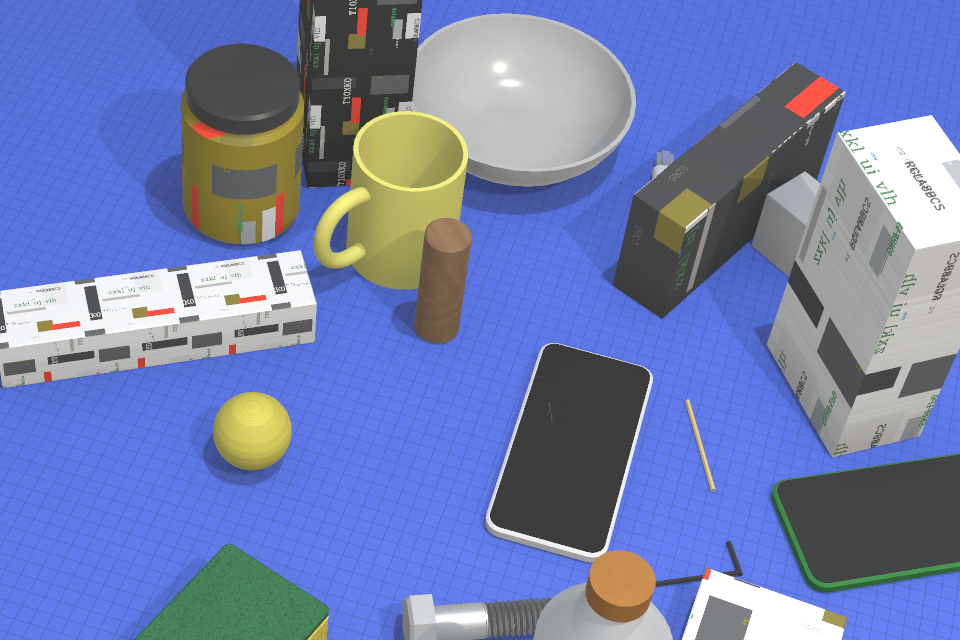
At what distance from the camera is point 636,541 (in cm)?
108.3

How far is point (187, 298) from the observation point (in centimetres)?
111.9

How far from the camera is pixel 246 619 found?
0.983 m

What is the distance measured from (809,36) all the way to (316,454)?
53.0 cm

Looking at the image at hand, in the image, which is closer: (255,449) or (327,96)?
(255,449)

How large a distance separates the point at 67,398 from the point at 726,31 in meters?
0.566

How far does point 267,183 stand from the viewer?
115.9 cm

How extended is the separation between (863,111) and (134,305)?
546 millimetres

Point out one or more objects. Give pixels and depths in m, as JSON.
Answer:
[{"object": "bolt", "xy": [469, 619], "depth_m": 1.009}, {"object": "hex key", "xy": [700, 577], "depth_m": 1.067}]

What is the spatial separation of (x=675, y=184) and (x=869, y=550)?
248mm

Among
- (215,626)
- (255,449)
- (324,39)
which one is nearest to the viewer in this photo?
(215,626)

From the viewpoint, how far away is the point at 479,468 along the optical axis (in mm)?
1105

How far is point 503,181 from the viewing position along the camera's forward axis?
4.011ft

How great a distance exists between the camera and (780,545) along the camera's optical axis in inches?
42.96

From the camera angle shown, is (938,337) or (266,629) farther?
(938,337)

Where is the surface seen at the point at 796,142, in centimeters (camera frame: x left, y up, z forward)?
(-20.1, 11.3, 120.9)

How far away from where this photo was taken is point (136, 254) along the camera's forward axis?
3.894 feet

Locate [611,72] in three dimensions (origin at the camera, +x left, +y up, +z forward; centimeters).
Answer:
(-8.9, 16.7, 128.8)
